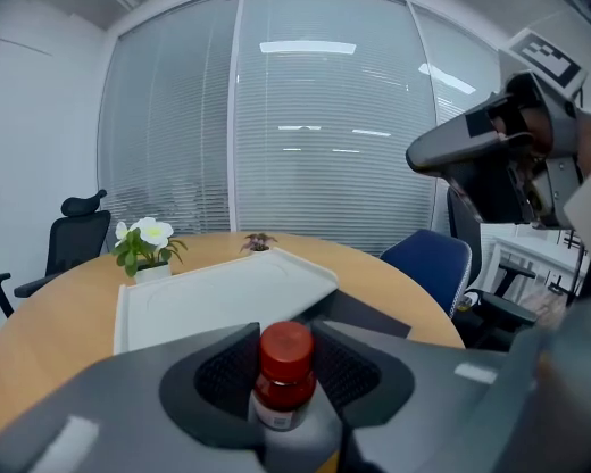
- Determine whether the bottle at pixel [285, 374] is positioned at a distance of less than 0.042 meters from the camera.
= no
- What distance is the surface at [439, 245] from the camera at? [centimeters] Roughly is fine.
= 55
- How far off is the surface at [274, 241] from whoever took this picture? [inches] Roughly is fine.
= 27
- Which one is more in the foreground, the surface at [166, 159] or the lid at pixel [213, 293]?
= lid at pixel [213, 293]
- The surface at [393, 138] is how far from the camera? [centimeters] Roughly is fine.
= 76
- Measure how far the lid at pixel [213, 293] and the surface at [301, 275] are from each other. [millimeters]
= 127
